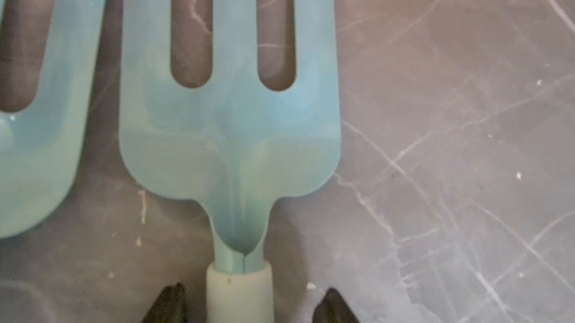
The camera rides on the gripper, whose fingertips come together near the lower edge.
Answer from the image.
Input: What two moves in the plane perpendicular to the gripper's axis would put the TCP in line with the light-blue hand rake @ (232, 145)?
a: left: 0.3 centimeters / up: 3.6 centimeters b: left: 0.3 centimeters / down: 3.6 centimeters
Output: a
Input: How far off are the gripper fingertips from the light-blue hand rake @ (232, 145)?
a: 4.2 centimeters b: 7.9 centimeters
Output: a
